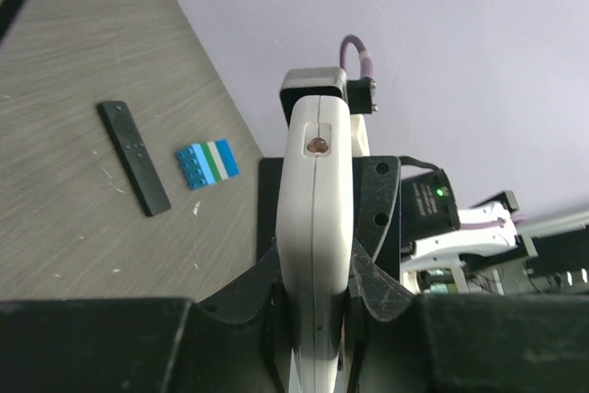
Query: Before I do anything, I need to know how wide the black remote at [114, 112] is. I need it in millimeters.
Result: 34
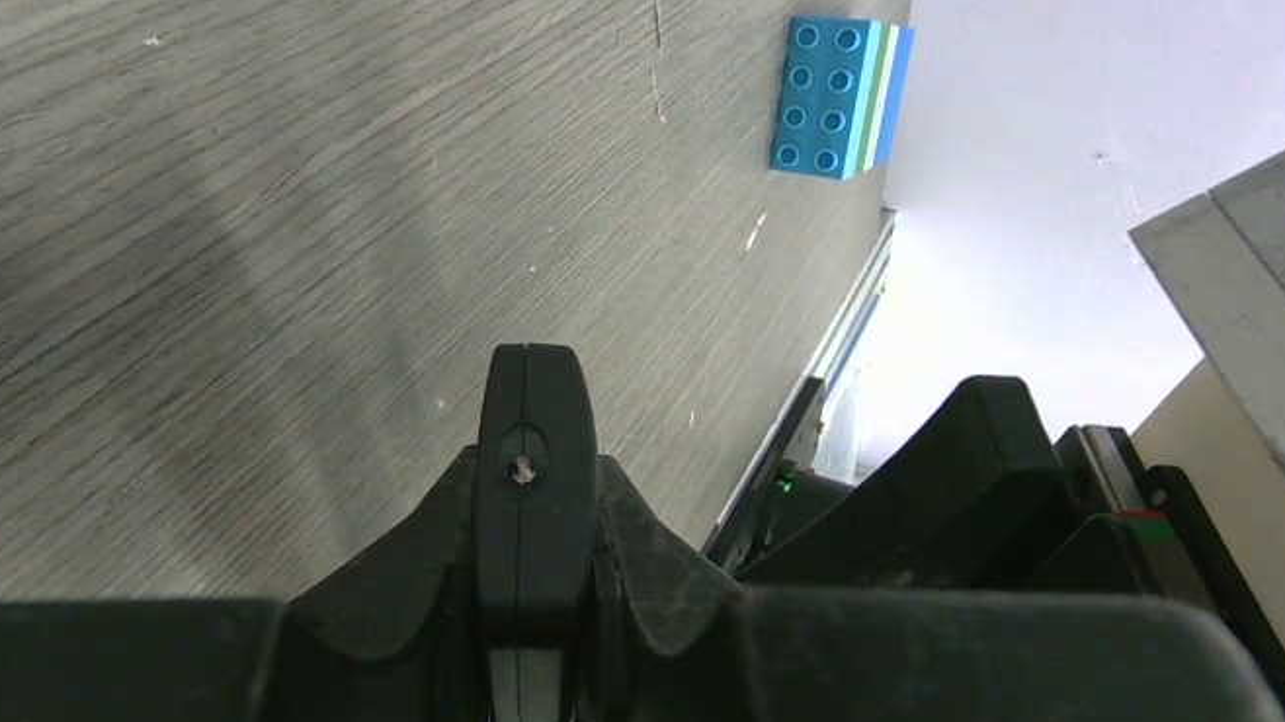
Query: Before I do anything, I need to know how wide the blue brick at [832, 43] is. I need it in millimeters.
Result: 35
